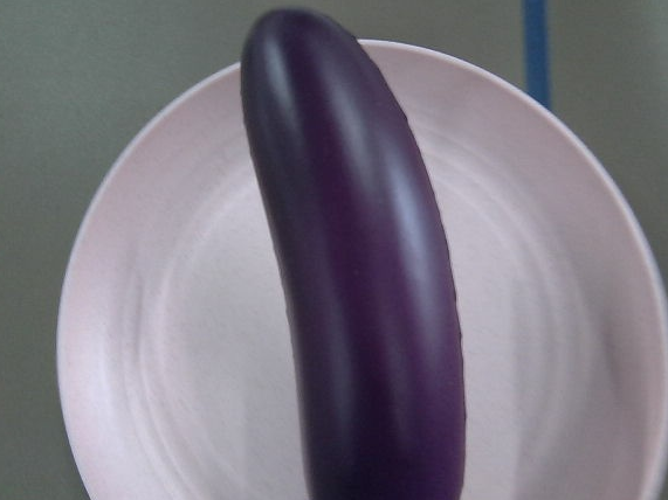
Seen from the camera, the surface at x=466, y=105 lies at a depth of 8.8 inches.
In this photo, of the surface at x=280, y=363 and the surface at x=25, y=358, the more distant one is the surface at x=25, y=358.
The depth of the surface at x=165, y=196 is 9.6 inches.
